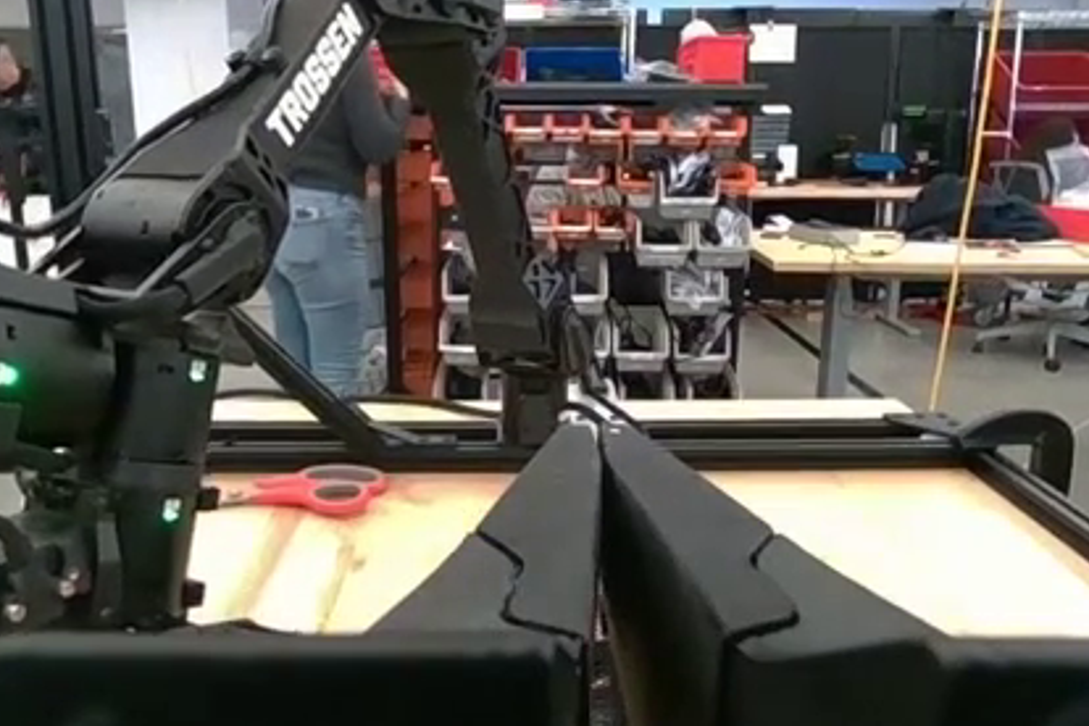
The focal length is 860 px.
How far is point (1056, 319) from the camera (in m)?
3.643
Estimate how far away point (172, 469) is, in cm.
35.4
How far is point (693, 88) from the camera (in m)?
2.139
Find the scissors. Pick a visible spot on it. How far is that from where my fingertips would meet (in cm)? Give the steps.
Where the fingertips would meet: pixel (592, 458), depth ~ 10.9 cm
Scissors: pixel (332, 490), depth ~ 65.8 cm
Ahead = object depth - fingertip depth = 65.8 - 10.9 = 54.9 cm
Right of the fingertips ~ -14.7 cm
Down from the fingertips ~ 11.8 cm
Straight-line distance = sqrt(ahead**2 + right**2 + down**2) = sqrt(54.9**2 + (-14.7)**2 + 11.8**2) = 58.0 cm
